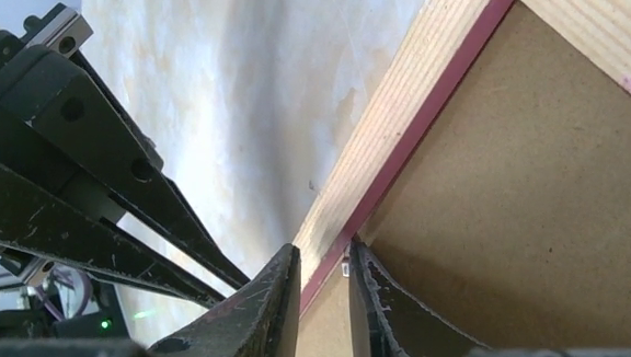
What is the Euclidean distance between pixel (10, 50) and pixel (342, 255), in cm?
About 12 cm apart.

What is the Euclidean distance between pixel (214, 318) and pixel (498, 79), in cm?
About 8 cm apart.

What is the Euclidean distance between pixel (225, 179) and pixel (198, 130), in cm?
About 4 cm apart.

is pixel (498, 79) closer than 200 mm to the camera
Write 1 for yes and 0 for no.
1

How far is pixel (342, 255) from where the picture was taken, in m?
I'd say 0.16 m.

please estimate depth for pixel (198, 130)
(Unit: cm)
I'd estimate 29 cm.

